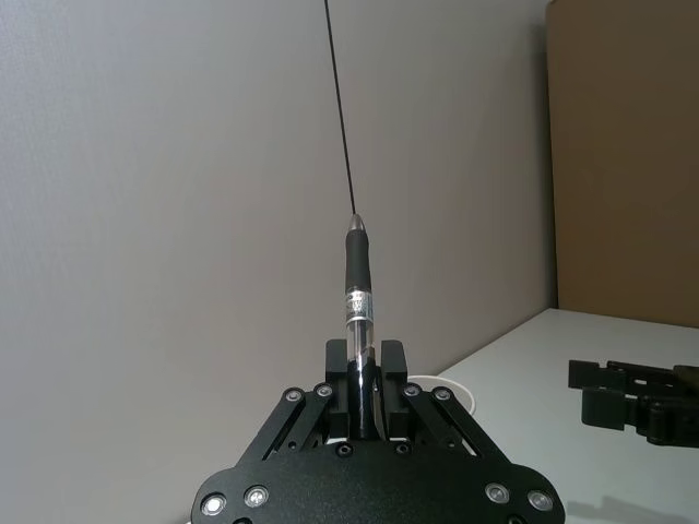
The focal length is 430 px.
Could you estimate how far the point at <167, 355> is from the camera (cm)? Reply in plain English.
The point at <167, 355> has a depth from the camera of 37.0 centimetres.
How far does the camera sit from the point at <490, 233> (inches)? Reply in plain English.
Seen from the camera, the point at <490, 233> lies at a depth of 26.3 inches.
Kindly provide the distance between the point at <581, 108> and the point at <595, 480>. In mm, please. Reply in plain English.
Straight-line distance, the point at <581, 108> to the point at <595, 480>: 527 millimetres.
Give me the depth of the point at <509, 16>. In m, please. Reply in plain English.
The camera is separated from the point at <509, 16> by 0.657 metres.
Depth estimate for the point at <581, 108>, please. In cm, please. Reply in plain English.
The camera is separated from the point at <581, 108> by 64.5 centimetres.
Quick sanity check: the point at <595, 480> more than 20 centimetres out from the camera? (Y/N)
Y
